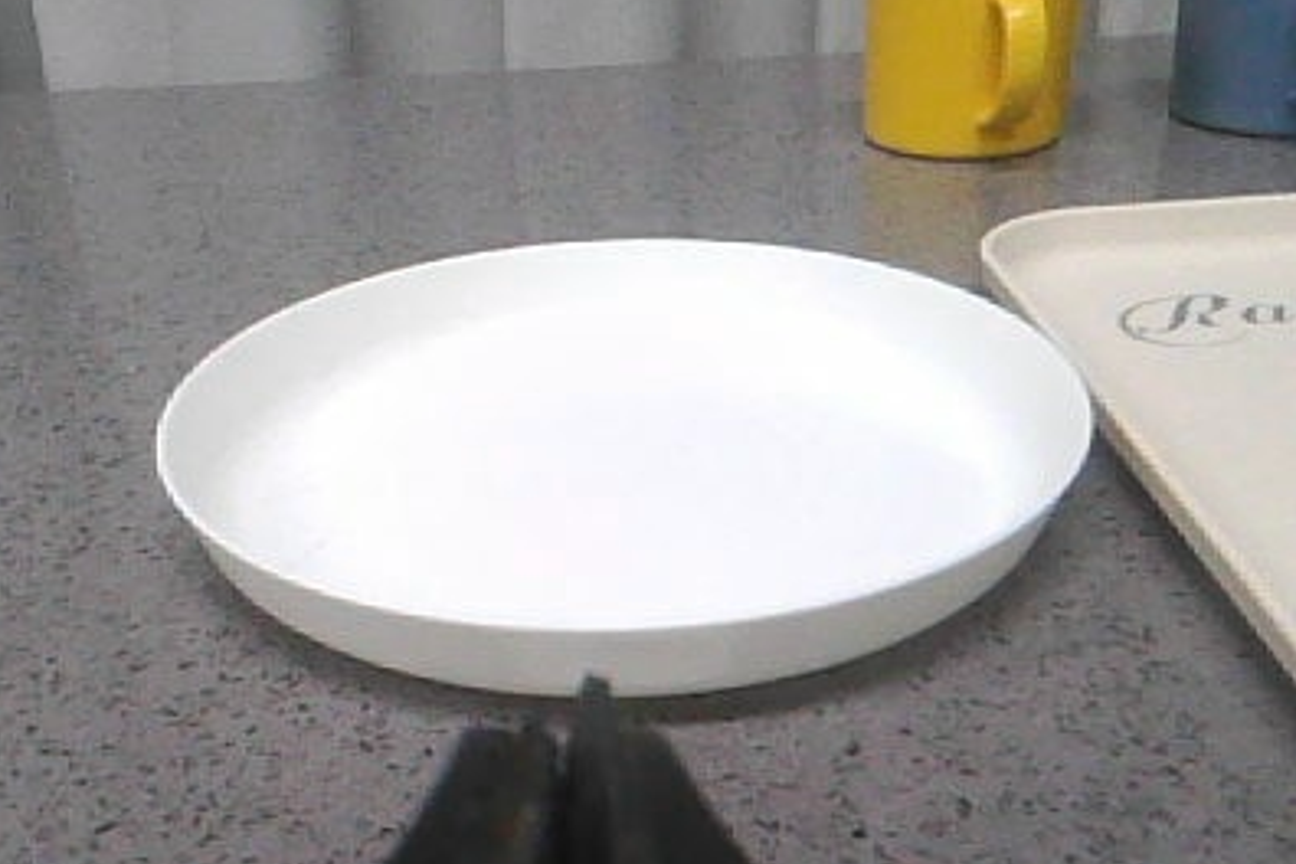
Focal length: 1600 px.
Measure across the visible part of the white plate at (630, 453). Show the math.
True size ≈ 17.3 cm
Edge pixels: (155, 468), (1081, 468)
Size in pixels = 1081 - 155 = 926 px
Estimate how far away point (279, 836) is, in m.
0.239
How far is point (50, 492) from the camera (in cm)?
34.9
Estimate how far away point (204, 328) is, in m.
0.439
